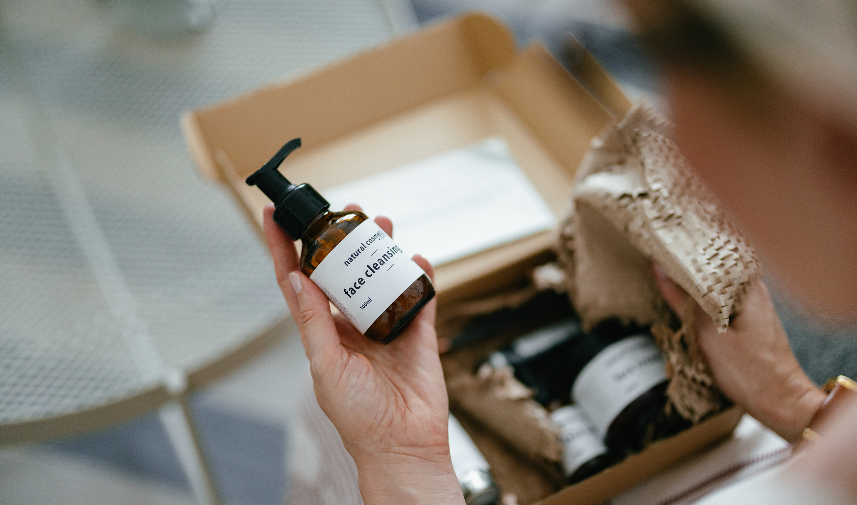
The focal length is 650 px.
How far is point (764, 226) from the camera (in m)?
0.157
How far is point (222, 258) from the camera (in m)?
0.509
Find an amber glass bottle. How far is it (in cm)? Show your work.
Position in the image: (346, 255)
Opposite edges: (262, 166), (410, 321)
Apparent size = sqrt((410 - 262)^2 + (321 - 166)^2) = 214 px
Physical size: about 11.4 cm
Distance from the camera = focal length * physical size / apparent size = 650 * 11.4 / 214 = 34.6 cm
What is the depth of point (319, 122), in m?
0.544
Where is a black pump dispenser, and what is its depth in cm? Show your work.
Position in the image: (288, 194)
Opposite edges: (270, 159), (305, 226)
Apparent size = sqrt((305 - 270)^2 + (226 - 159)^2) = 76 px
Physical size: about 4.3 cm
Distance from the camera = focal length * physical size / apparent size = 650 * 4.3 / 76 = 36.8 cm
